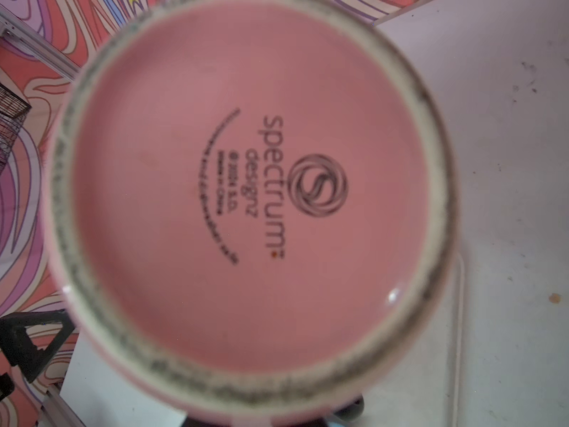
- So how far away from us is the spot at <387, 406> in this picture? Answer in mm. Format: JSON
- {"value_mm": 245}
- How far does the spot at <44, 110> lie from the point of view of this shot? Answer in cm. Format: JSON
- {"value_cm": 52.1}
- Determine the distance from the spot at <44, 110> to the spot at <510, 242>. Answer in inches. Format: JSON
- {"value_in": 35.4}
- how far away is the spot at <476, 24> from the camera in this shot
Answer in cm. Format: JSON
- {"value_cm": 34.1}
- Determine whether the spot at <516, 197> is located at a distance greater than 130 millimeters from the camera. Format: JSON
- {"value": true}
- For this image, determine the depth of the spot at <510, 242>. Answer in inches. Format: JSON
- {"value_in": 10.0}
